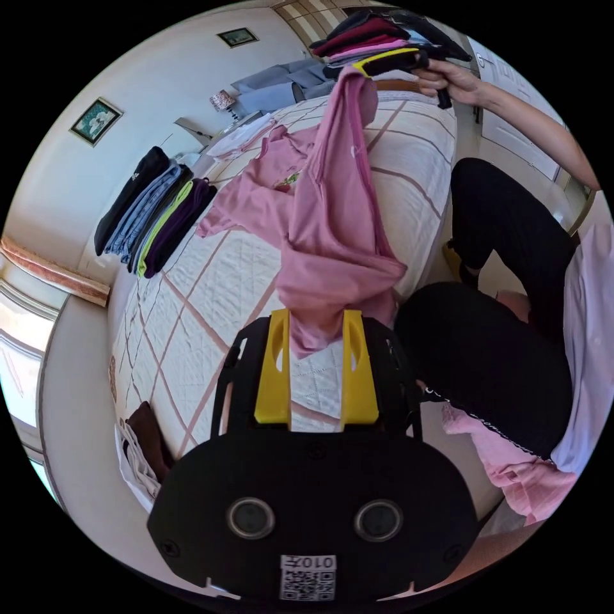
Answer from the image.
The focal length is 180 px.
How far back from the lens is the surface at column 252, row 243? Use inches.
Depth: 11.0 inches.

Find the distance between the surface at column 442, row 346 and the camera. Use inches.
Looks like 6.6 inches.

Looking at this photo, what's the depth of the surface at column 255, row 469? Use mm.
About 40 millimeters.

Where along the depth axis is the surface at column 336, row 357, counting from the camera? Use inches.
Around 7.6 inches.

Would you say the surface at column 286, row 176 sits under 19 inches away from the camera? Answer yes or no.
Yes.

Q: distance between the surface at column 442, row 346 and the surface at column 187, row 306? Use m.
Around 0.428 meters, point to point.

